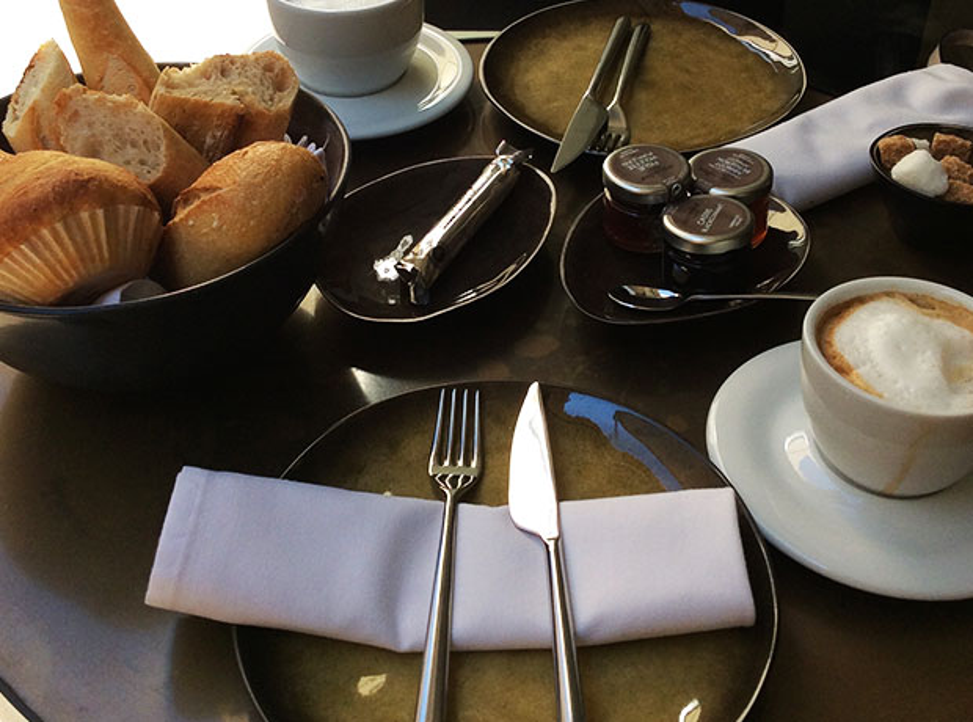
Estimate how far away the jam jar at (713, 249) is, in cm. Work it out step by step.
Edges: (707, 194), (707, 293)
Physical size ≈ 6.4 cm
Apparent size = 293 − 194 = 99 px
Focal length ≈ 920 px
Distance from the camera = focal length × physical size ÷ apparent size = 920 × 6.4 ÷ 99 = 59.5 cm
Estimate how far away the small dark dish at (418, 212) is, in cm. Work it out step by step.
Edges: (316, 282), (556, 192)
Physical size ≈ 18.8 cm
Apparent size = √((556 − 316)² + (282 − 192)²) = 256 px
Distance from the camera = focal length × physical size ÷ apparent size = 920 × 18.8 ÷ 256 = 67.6 cm
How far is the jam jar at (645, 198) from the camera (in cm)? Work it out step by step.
Edges: (645, 144), (645, 253)
Physical size ≈ 7.7 cm
Apparent size = 253 − 144 = 109 px
Distance from the camera = focal length × physical size ÷ apparent size = 920 × 7.7 ÷ 109 = 65.0 cm
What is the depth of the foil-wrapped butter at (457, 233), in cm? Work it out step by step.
Edges: (523, 150), (409, 302)
Physical size ≈ 13.6 cm
Apparent size = √((523 − 409)² + (302 − 150)²) = 190 px
Distance from the camera = focal length × physical size ÷ apparent size = 920 × 13.6 ÷ 190 = 65.9 cm
